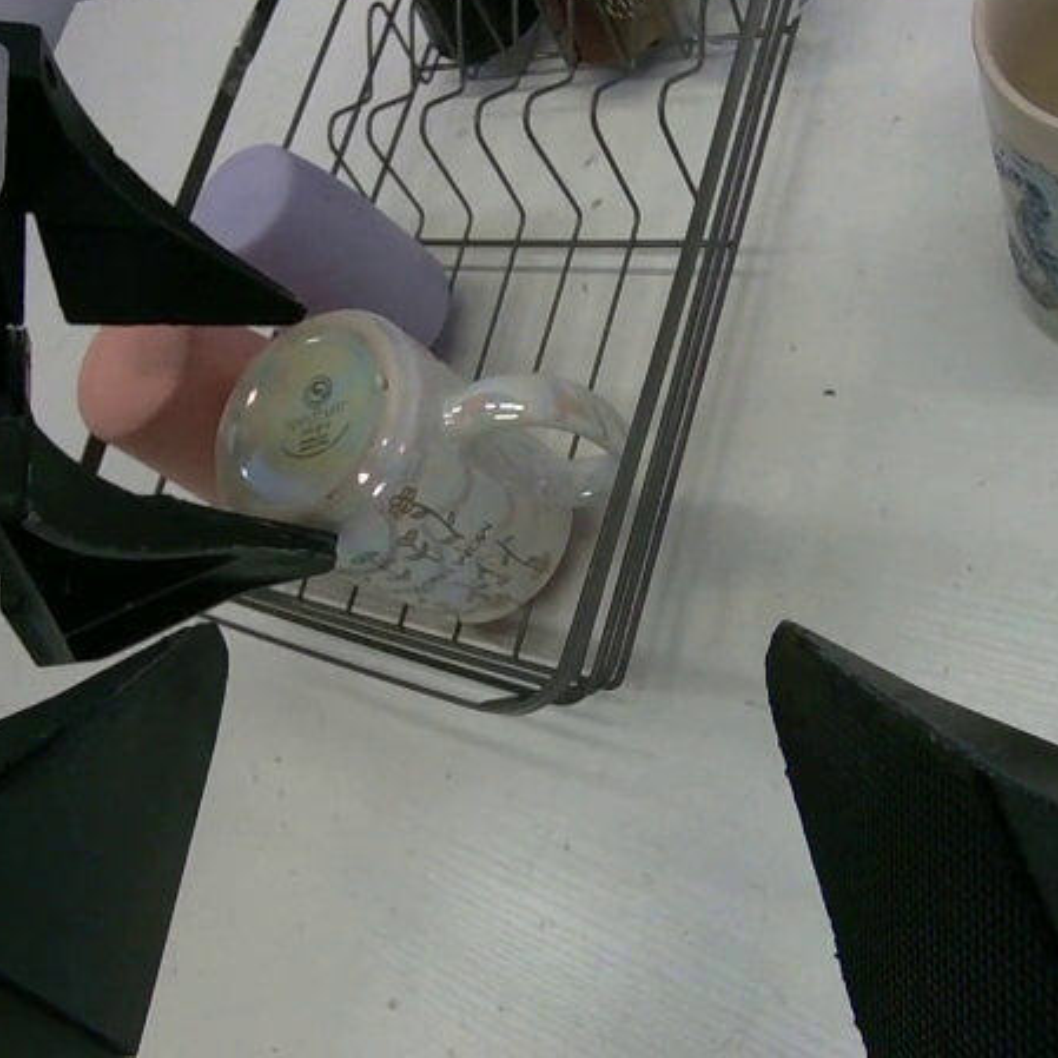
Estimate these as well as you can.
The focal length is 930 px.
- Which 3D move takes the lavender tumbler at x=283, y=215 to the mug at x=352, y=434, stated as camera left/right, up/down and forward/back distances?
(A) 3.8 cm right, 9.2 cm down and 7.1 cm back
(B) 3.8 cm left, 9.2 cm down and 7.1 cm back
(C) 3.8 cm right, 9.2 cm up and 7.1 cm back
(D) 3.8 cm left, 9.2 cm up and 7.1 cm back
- A
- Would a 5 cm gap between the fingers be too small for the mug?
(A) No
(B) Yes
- B
